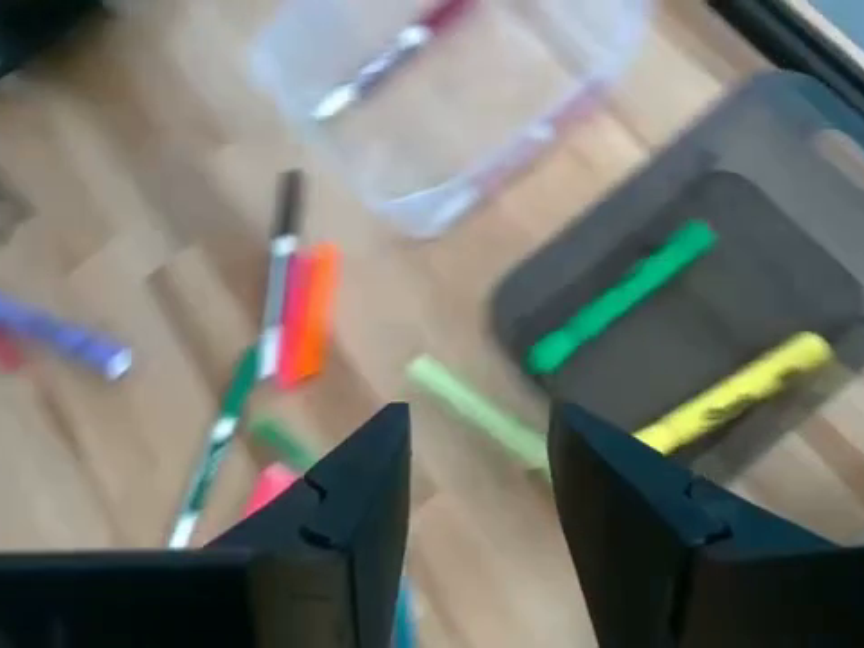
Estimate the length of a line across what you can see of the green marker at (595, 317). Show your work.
Actual size ≈ 13.1 cm
Endpoints: (531, 368), (709, 227)
Apparent size = √((709 - 531)² + (368 - 227)²) = 227 px
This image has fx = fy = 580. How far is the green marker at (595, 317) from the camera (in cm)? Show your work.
Distance from the camera = focal length × actual size / apparent size = 580 × 13.1 / 227 = 33.5 cm
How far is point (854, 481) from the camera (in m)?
0.30
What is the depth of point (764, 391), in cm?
30.2
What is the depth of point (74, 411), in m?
0.38
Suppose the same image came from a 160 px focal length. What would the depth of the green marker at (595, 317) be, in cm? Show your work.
Distance from the camera = focal length × actual size / apparent size = 160 × 13.1 / 227 = 9.2 cm
